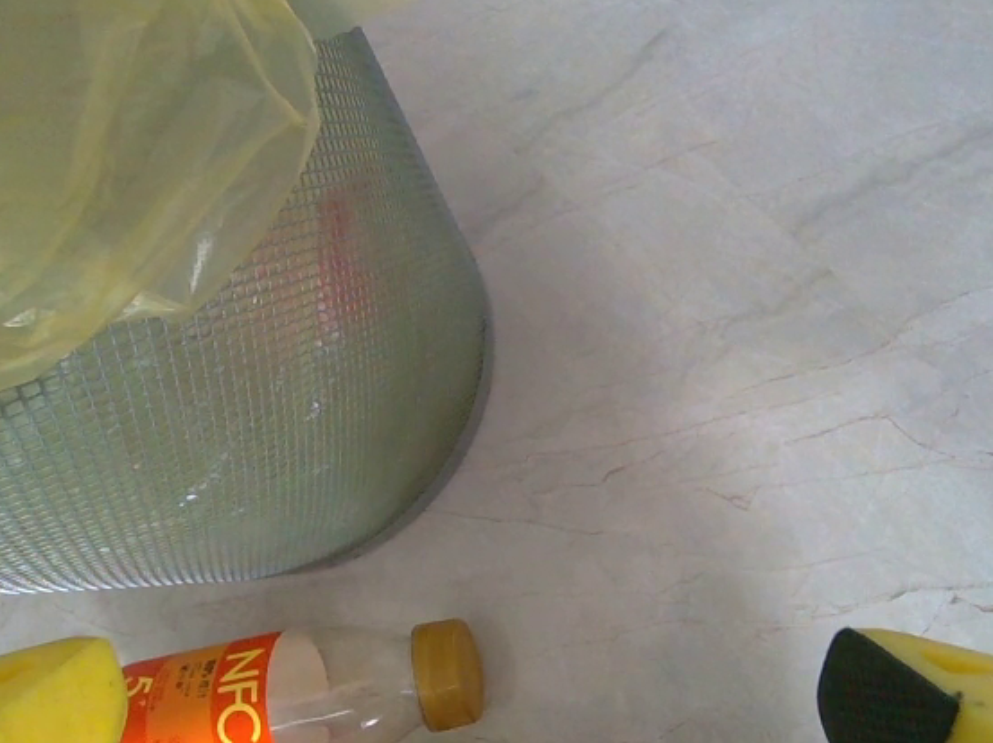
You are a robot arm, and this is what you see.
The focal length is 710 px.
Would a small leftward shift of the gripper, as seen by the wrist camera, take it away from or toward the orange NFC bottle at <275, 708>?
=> Toward
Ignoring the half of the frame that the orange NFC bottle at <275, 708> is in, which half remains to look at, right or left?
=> Right
